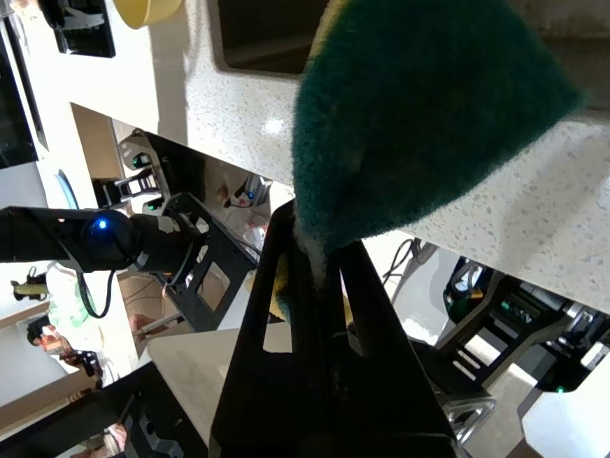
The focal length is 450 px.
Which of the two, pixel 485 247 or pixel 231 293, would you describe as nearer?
pixel 485 247

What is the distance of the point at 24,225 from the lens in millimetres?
483

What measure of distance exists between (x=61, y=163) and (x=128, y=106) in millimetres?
725

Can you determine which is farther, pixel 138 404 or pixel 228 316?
pixel 228 316

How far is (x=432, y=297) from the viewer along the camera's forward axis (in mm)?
1178

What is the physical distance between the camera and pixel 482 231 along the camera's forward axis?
0.979 ft

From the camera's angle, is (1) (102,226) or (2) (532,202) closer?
(2) (532,202)

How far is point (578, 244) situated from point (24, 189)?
63.53 inches

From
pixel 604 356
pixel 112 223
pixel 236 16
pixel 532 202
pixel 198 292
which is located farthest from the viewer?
pixel 604 356

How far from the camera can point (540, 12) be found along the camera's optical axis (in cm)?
41.5

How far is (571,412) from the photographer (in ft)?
3.25

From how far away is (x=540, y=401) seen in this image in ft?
3.40

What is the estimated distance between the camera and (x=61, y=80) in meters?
0.95

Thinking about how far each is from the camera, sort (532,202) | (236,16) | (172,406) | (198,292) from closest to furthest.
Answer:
(532,202) → (172,406) → (236,16) → (198,292)

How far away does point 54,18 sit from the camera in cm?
83.7

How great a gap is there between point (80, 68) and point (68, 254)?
469mm

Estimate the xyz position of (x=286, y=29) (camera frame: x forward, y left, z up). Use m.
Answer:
(0.527, 0.023, 0.232)

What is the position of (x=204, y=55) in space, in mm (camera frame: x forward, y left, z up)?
(481, 110, 187)

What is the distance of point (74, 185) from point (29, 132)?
23.0 cm

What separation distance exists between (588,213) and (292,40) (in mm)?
390

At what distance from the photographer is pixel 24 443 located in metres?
0.28

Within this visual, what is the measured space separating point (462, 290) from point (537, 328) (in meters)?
0.19

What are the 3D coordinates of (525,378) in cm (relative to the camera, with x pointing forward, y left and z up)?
(110.1, -51.4, -35.2)
